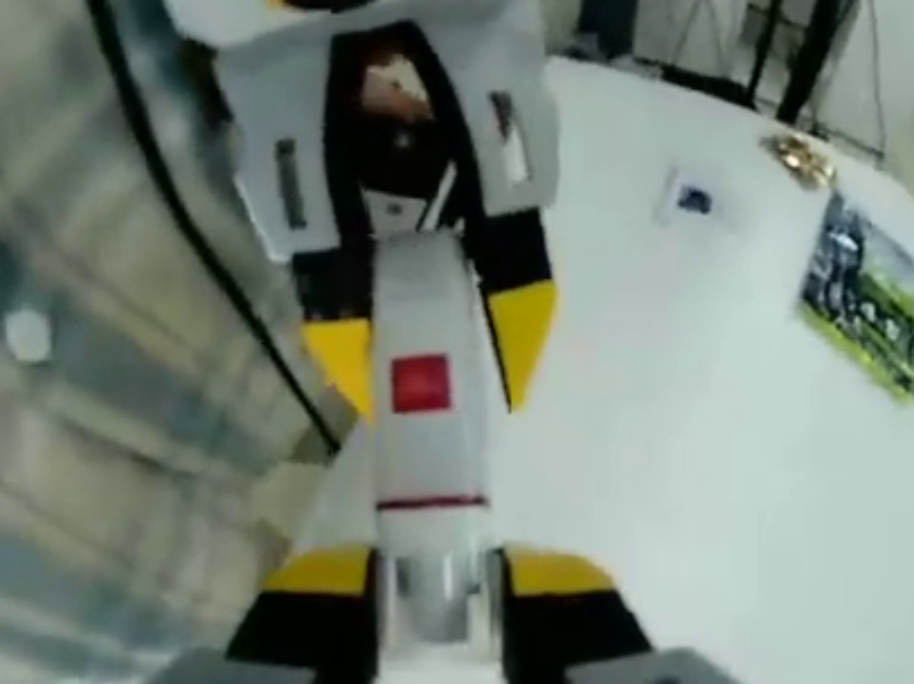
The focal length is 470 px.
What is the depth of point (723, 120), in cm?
30.8
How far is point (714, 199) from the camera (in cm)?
27.1
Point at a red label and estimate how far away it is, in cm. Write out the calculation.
Location: (422, 376)
Endpoints: (393, 385), (449, 381)
Apparent size = √((449 - 393)² + (385 - 381)²) = 56 px
True size ≈ 1.4 cm
Depth = focal length × true size / apparent size = 470 × 1.4 / 56 = 11.8 cm
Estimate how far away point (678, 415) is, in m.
0.21
